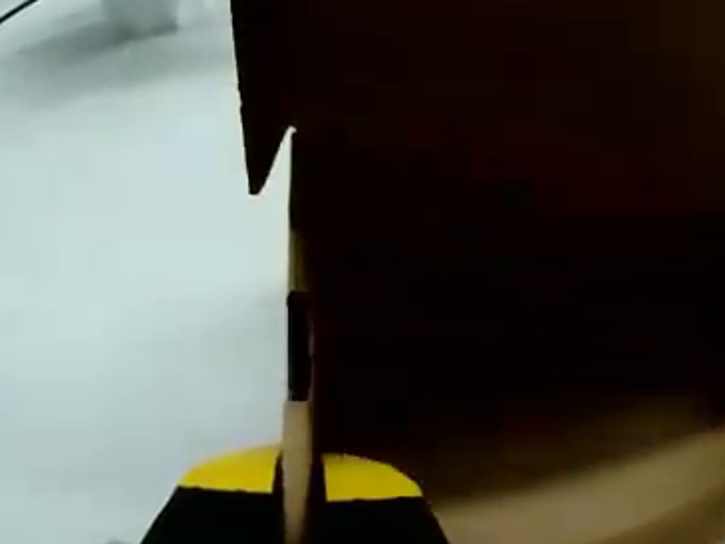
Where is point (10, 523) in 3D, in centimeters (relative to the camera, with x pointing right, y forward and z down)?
(-16.5, 12.2, 13.0)

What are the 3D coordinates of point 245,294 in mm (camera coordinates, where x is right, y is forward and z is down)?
(-59, 205, 12)

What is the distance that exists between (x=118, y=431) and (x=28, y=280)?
11.9cm

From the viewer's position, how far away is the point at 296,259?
0.110m

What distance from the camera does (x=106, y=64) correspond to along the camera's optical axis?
1.072 ft

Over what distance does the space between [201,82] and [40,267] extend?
0.200m

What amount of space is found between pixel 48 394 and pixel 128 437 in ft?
0.176

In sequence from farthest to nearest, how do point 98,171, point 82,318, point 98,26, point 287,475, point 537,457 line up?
1. point 98,26
2. point 98,171
3. point 82,318
4. point 537,457
5. point 287,475

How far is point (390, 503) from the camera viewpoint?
7.7cm

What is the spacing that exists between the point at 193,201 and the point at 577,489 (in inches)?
10.12

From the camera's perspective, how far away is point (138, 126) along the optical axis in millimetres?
272

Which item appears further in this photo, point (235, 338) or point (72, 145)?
point (72, 145)

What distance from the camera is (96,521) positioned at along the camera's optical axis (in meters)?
0.136

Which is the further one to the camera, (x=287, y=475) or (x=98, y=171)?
(x=98, y=171)

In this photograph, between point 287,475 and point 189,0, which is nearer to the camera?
point 287,475

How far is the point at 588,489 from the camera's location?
0.151 metres

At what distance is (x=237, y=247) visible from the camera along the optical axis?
0.220 metres

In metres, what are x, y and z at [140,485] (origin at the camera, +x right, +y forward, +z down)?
(-0.094, 0.149, 0.097)

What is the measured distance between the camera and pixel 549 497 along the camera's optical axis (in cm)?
14.9

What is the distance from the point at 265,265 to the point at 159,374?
3.09 inches

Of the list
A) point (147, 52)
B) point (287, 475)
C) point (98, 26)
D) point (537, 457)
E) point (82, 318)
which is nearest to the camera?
point (287, 475)

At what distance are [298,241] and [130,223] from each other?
16.5cm

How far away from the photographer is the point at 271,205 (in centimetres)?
23.7
